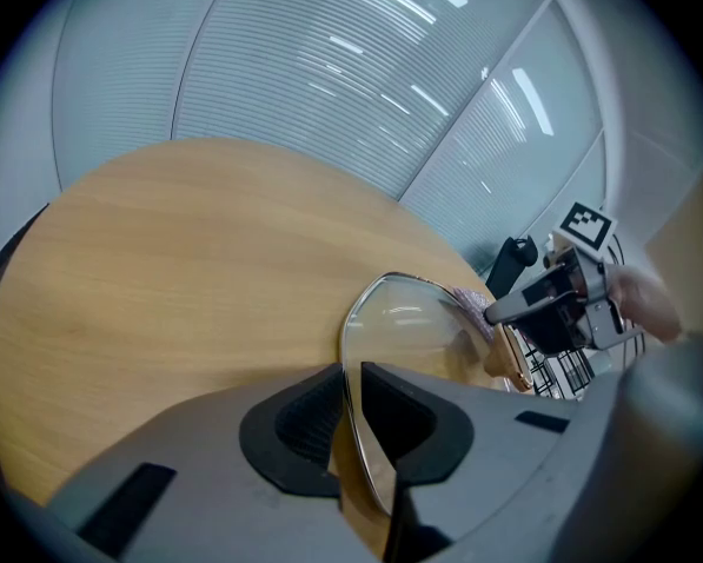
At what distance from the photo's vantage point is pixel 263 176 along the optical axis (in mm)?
258

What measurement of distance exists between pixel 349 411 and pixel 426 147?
878 millimetres

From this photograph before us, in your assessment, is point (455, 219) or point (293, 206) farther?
point (455, 219)

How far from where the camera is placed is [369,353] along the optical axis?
14.1 cm

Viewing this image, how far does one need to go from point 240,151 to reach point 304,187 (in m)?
0.188

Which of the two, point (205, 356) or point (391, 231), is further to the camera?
point (391, 231)

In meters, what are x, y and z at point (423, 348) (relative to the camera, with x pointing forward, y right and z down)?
(0.168, 0.073, 0.068)

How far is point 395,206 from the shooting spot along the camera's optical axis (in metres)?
0.574

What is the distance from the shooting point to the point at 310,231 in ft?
0.704

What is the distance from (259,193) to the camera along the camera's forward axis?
0.711 ft

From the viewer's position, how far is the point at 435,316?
21.6 cm

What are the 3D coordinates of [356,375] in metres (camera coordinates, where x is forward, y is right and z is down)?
(0.126, 0.004, 0.071)

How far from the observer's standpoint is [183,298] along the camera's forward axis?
0.091 m

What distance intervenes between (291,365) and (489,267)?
164.3cm

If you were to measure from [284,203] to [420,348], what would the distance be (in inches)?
9.95

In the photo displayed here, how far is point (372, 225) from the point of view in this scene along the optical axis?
336 millimetres

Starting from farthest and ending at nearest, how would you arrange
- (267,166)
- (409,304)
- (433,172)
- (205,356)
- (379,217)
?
1. (433,172)
2. (379,217)
3. (267,166)
4. (409,304)
5. (205,356)

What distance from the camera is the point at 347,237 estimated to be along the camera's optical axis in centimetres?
25.4

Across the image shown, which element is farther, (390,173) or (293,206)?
(390,173)

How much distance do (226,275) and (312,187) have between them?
27.3 cm

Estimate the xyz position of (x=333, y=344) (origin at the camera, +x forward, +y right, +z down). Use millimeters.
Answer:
(131, -13, 48)

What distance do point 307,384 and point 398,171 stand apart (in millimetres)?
820

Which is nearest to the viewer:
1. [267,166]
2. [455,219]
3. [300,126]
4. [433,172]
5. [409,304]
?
[409,304]
